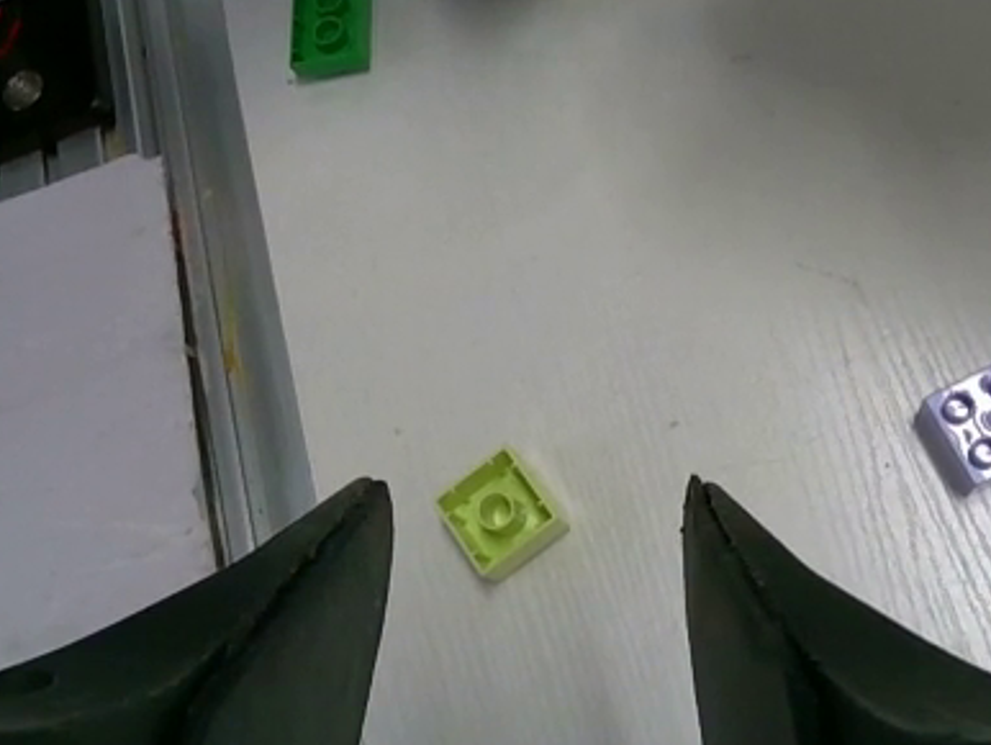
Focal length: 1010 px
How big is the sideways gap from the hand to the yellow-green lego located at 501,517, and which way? 2.1 centimeters left
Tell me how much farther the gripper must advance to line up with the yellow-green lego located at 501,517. 10.3 centimeters
